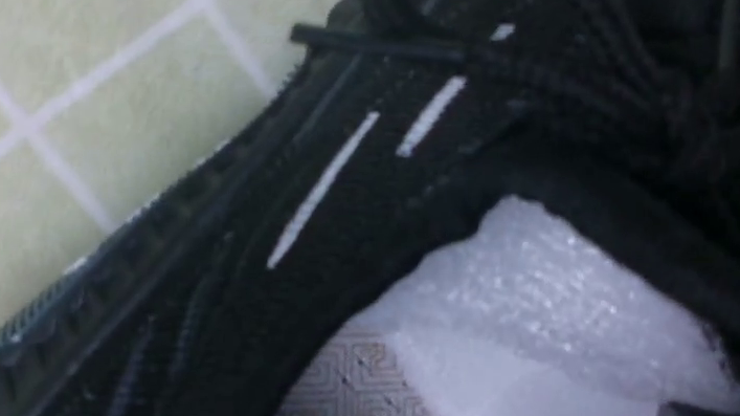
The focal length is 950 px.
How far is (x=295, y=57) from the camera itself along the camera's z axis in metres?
0.182

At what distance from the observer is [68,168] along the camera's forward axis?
17.5cm

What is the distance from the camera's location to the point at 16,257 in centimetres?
17.4

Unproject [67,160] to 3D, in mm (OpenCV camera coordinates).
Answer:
(-55, -9, 174)

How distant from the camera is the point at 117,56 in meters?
0.174

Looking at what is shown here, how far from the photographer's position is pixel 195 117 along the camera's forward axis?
17.9 centimetres

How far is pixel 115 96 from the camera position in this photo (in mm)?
175

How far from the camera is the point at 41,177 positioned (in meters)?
0.174

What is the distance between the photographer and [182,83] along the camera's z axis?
7.01 inches

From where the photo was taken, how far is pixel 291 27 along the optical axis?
0.595ft
